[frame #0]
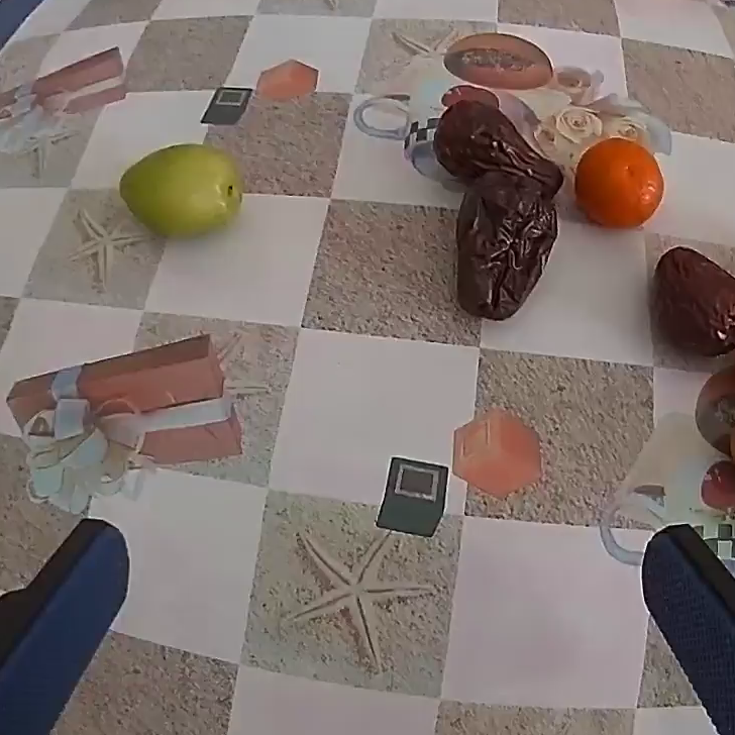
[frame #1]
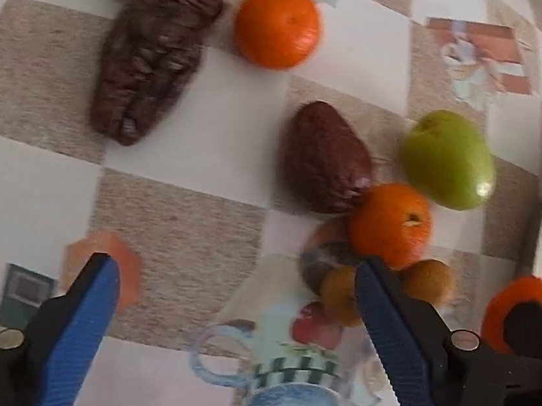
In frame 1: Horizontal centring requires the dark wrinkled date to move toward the right.
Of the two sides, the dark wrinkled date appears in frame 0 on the right.
